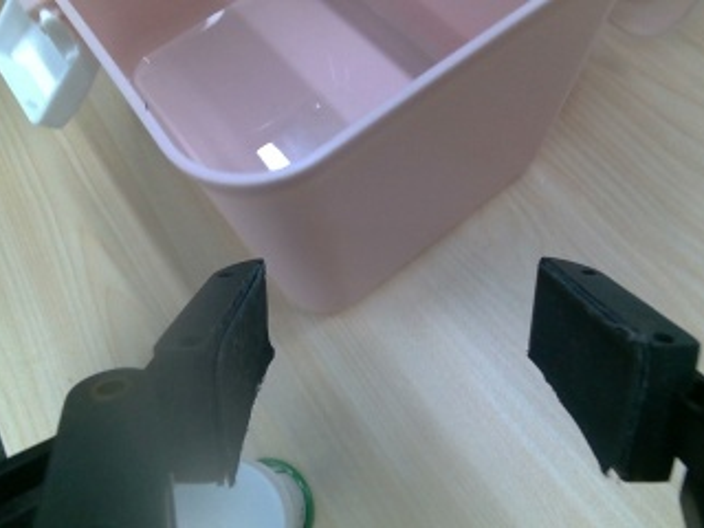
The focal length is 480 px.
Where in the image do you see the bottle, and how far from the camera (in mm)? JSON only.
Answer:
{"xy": [260, 500], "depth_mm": 147}

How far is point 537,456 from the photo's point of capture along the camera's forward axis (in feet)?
0.637

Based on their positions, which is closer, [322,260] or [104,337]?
[322,260]

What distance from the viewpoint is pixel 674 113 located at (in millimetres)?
246

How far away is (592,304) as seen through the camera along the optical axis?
80mm

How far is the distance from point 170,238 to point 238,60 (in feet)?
0.380

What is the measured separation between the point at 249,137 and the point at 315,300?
109 millimetres

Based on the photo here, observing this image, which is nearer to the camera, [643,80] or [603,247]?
[603,247]

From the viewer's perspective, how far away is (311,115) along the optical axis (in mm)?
263

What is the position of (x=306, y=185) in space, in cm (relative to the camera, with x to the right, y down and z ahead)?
(-1.1, -2.0, 12.0)

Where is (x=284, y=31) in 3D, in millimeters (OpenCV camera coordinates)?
(-40, -140, 287)

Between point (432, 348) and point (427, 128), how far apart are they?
0.111 m

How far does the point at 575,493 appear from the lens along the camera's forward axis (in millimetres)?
188

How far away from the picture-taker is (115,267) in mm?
244

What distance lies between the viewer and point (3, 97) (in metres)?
0.294

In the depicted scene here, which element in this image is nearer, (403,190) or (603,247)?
(403,190)

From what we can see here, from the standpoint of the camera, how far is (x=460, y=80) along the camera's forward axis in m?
0.126

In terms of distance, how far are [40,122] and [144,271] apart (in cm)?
10.3
